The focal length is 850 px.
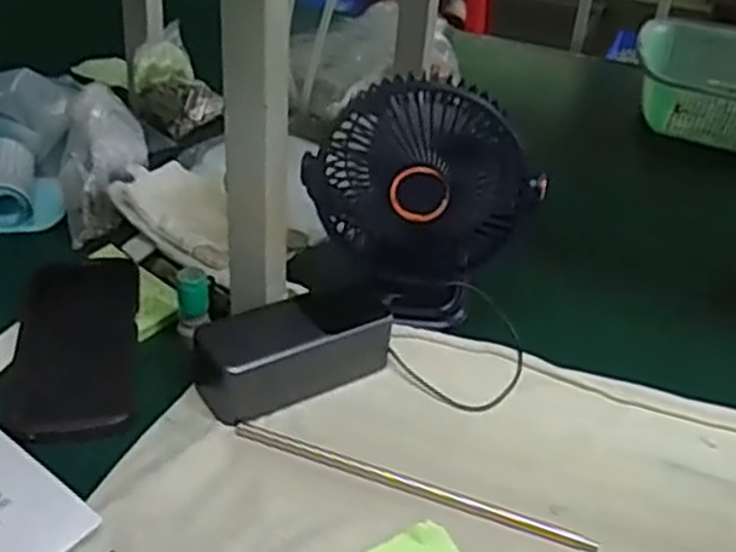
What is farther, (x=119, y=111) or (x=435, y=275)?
(x=119, y=111)

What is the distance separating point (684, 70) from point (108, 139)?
2.521ft

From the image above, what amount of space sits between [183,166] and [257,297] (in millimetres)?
262

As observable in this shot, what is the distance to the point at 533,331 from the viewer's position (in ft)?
2.095

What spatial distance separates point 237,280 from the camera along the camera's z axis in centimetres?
58.8

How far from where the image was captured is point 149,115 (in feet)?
3.116

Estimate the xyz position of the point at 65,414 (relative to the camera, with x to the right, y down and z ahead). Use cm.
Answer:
(-19.4, 8.9, 54.6)

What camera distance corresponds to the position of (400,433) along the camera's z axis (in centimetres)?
56.2

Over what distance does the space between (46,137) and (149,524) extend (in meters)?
0.496

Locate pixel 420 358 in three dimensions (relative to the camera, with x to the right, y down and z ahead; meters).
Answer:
(0.038, 0.060, 0.615)

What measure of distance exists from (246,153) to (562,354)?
0.907 feet

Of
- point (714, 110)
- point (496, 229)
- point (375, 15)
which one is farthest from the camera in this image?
point (375, 15)

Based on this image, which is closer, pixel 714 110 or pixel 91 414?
pixel 91 414

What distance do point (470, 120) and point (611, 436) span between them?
24.0cm

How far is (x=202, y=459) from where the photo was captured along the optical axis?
516 millimetres

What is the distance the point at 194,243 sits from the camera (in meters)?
0.698

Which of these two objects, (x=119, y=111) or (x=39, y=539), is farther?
(x=119, y=111)

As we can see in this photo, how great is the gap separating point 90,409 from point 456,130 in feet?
1.036

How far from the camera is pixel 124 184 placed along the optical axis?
2.428 ft

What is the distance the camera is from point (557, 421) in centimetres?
57.4

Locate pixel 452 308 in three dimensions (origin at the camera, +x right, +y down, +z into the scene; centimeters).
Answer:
(6.7, 2.5, 67.1)

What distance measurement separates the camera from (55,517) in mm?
468

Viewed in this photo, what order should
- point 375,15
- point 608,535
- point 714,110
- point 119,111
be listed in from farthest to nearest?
point 375,15, point 714,110, point 119,111, point 608,535
